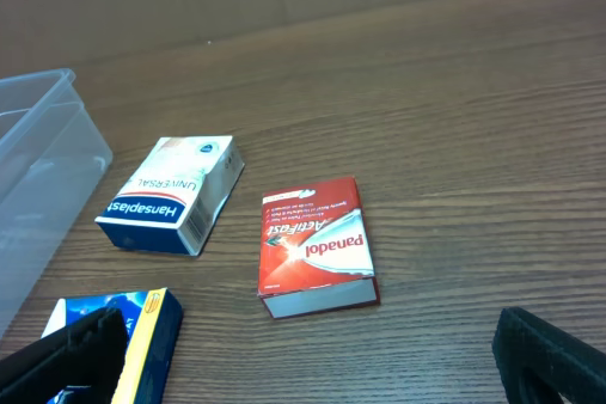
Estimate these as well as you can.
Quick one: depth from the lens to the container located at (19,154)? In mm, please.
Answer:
Approx. 300 mm.
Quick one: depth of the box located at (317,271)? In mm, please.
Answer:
Approx. 232 mm.
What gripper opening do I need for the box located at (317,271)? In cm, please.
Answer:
Approx. 7 cm.
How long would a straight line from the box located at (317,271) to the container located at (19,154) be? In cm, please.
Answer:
Approx. 25 cm.
